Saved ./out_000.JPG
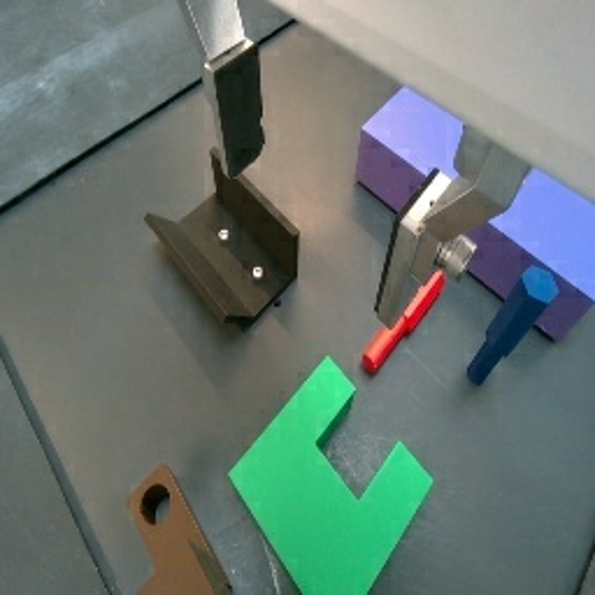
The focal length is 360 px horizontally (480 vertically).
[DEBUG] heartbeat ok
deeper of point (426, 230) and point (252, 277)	Point (252, 277)
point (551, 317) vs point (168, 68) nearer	Point (551, 317)
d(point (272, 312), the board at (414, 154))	179mm
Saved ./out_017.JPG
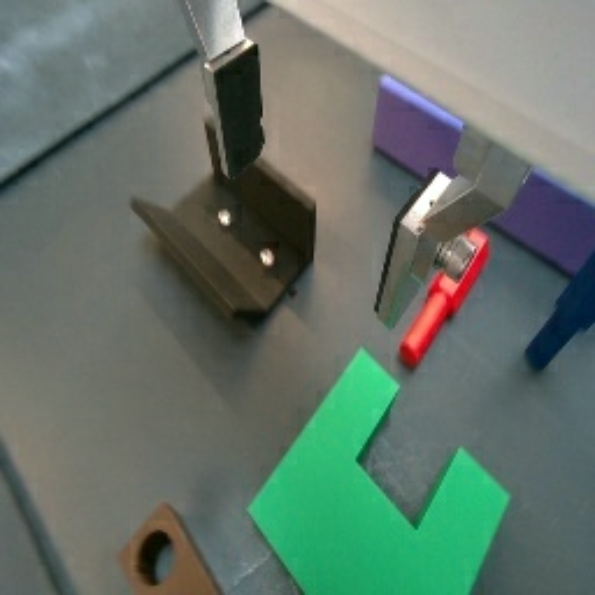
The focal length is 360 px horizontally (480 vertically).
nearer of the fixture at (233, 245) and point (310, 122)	The fixture at (233, 245)
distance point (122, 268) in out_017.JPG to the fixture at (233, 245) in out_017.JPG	95mm
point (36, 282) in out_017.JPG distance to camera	299mm
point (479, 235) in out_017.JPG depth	280mm
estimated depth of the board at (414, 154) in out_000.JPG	351mm
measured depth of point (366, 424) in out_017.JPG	210mm
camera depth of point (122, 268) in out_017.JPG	303mm
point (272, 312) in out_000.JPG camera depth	337mm
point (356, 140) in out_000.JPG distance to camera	443mm
